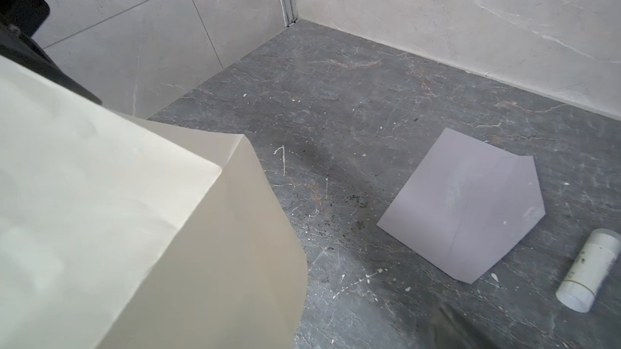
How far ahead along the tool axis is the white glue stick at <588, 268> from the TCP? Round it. Around 5 inches.
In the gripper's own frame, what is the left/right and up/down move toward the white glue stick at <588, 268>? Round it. Right: 12 inches and down: 5 inches.
